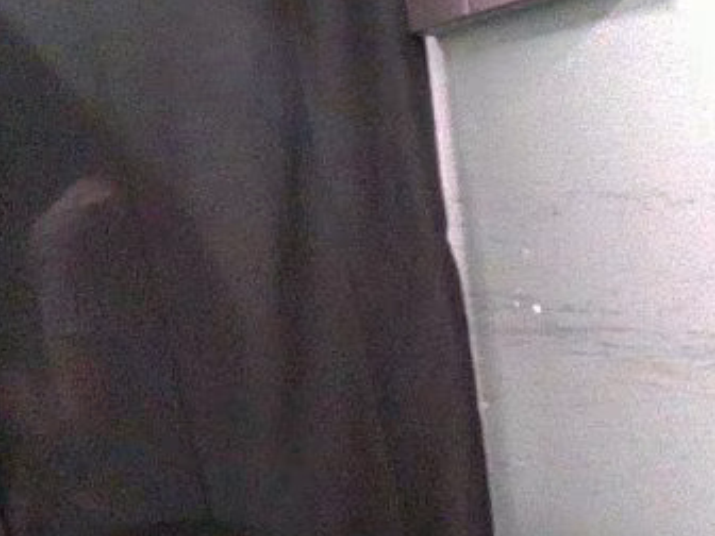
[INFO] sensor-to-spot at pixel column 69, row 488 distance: 839 millimeters.
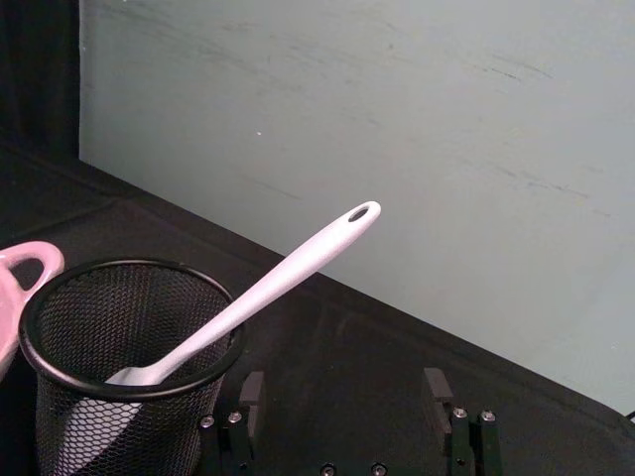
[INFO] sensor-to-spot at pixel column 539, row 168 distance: 611 millimeters.
